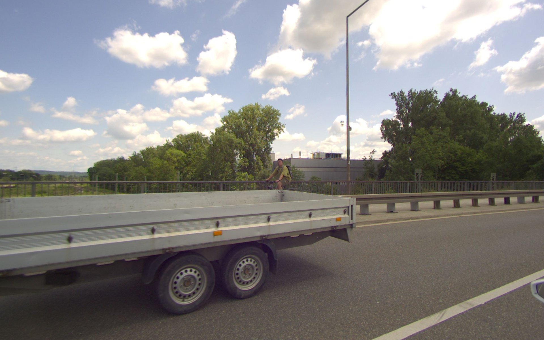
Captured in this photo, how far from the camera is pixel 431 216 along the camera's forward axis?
29.8ft

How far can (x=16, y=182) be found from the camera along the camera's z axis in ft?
22.2

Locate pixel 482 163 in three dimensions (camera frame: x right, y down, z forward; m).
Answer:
(38.83, -1.59, 51.96)

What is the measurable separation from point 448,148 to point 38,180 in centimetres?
6369

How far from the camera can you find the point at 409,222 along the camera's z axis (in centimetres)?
812

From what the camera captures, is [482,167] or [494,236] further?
[482,167]

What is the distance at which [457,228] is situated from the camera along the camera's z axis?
24.1 ft

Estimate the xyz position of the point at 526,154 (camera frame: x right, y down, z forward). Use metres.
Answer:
(43.76, -2.93, 48.34)

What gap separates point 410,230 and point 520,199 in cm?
1196

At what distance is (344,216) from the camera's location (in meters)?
3.90

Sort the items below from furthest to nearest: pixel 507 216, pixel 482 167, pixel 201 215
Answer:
1. pixel 482 167
2. pixel 507 216
3. pixel 201 215

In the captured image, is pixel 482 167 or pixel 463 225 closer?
pixel 463 225

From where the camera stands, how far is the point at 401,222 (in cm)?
803

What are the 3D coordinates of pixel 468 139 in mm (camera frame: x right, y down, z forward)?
(44788, -7230, 64336)

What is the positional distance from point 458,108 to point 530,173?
101 ft

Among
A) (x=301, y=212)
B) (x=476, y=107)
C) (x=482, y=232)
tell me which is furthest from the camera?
(x=476, y=107)

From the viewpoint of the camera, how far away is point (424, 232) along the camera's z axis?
22.2 ft

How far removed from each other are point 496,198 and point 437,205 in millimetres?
6433

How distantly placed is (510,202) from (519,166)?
4892 centimetres

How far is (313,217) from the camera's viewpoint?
362 centimetres

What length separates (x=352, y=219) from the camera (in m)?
3.93

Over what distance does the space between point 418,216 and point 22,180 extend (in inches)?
443

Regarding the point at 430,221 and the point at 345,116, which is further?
the point at 345,116
